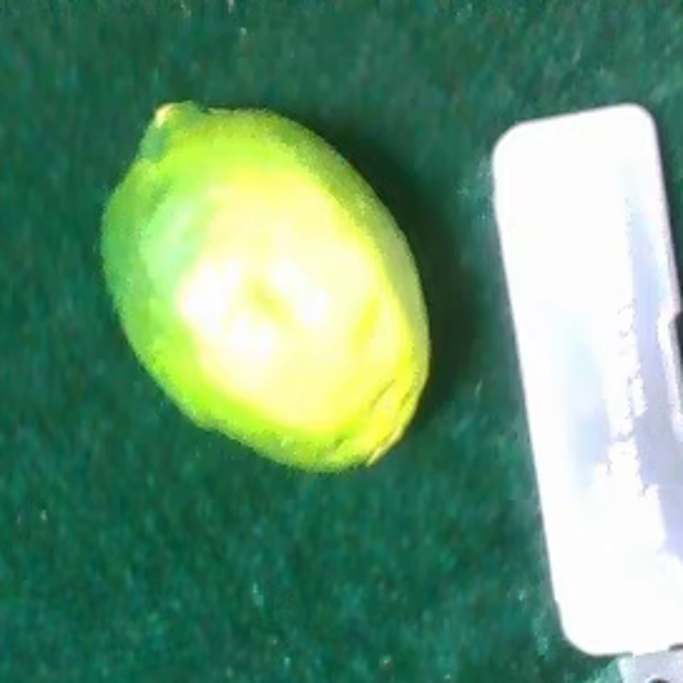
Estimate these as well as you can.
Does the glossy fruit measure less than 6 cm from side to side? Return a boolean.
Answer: false
